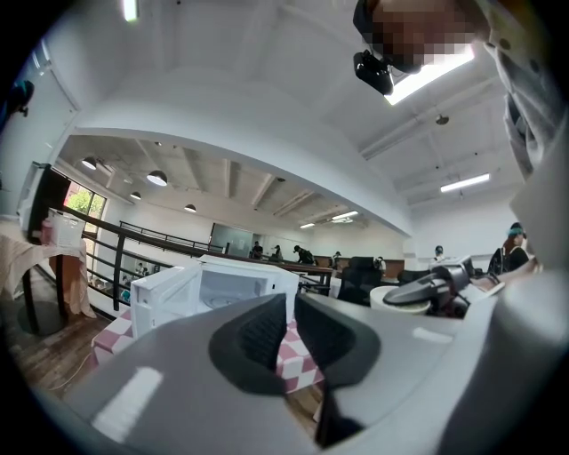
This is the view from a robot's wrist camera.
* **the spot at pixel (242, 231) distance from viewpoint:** 4.71 metres.
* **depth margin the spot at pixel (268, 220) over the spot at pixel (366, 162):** 2.71 metres.
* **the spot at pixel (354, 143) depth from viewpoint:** 2.32 metres.
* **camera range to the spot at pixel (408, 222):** 3.21 metres.
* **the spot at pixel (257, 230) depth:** 4.98 metres.
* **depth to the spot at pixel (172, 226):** 3.84 metres.
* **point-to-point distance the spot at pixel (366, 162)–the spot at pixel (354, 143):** 0.49 metres.
